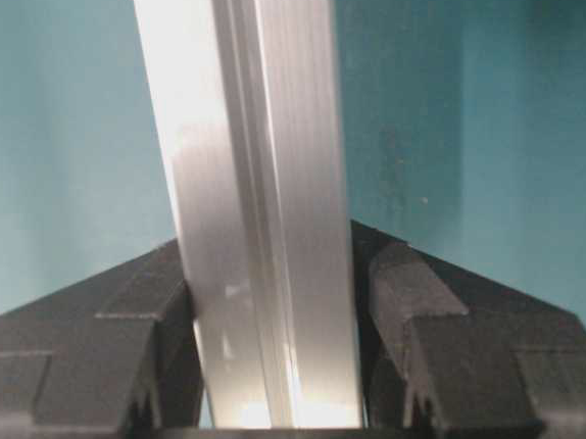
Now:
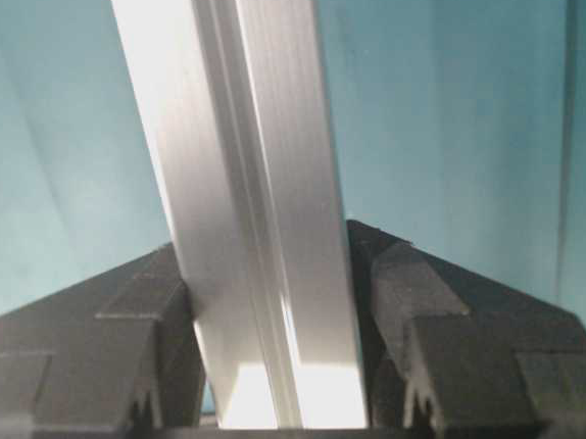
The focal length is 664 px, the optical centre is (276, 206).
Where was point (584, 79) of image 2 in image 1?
out of view
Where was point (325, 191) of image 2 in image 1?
moved
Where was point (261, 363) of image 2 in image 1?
moved
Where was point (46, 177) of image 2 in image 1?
out of view
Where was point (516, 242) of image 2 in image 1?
out of view
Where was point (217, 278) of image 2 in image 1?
moved
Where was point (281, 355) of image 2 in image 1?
moved
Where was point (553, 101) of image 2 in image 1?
out of view
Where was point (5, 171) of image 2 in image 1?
out of view
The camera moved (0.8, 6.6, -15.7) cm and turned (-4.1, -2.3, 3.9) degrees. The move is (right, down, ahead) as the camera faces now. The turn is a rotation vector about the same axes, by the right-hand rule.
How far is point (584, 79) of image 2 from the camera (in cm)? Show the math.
Same point in image 1: out of view, so can't triangulate
Depth by eye ~ 39.5 cm
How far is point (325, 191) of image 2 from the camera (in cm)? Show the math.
Same point in image 1: it moved, so can't triangulate
Depth by eye ~ 10.9 cm
